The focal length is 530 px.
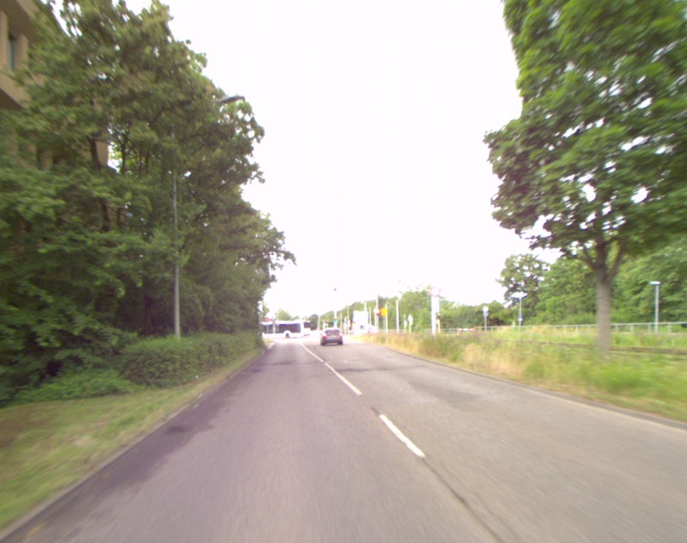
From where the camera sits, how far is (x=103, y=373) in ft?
44.4

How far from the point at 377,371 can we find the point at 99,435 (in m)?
12.4

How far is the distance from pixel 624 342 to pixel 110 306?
2797 centimetres

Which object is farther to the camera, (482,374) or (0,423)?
(482,374)

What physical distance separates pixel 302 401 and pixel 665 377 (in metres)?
7.18

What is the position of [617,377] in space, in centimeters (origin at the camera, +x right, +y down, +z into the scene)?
(532, 214, 1085)

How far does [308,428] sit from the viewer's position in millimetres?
8774

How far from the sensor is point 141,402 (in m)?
11.4

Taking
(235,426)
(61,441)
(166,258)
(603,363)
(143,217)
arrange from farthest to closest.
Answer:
(166,258)
(143,217)
(603,363)
(235,426)
(61,441)

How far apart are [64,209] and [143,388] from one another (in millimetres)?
4775

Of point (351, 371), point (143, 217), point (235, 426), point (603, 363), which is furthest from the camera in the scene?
point (351, 371)

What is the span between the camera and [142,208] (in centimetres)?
1312

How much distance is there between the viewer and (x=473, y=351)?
2012 cm

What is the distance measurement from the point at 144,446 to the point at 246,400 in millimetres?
5373

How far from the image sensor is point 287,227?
4237 centimetres

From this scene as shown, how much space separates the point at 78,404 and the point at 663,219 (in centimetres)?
1304

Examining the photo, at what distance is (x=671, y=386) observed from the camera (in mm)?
9841

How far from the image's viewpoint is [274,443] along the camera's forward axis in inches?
296

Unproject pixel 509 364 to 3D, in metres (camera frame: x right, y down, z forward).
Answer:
(4.74, 2.77, 15.80)

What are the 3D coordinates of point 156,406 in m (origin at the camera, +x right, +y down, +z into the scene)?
(-4.04, 2.87, 10.79)

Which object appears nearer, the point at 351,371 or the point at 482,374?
the point at 482,374

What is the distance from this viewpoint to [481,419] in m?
9.19

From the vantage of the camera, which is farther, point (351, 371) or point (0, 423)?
point (351, 371)
